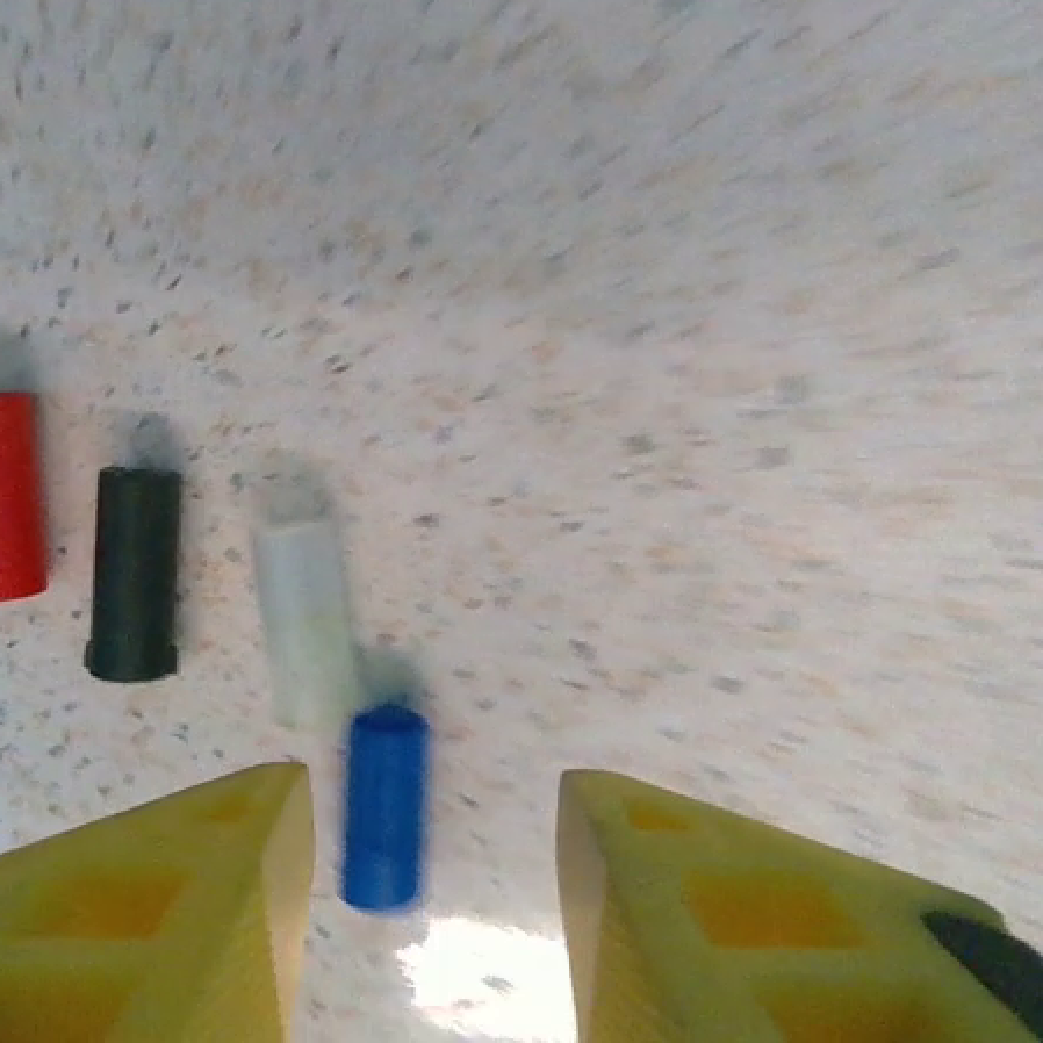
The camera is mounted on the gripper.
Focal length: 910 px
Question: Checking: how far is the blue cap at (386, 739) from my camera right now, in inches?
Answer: 6.2 in

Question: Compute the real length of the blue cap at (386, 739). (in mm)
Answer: 36 mm

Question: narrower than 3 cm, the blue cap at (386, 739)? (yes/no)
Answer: yes

